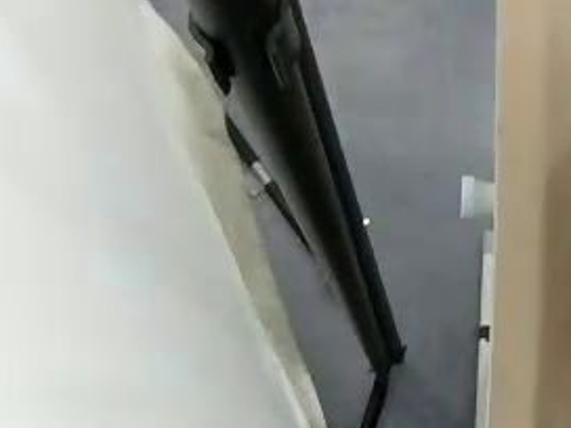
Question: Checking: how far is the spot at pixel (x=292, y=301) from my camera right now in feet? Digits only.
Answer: 4.5

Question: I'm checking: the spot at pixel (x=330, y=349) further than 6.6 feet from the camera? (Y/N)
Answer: N

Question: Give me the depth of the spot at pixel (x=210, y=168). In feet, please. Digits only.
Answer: 4.6

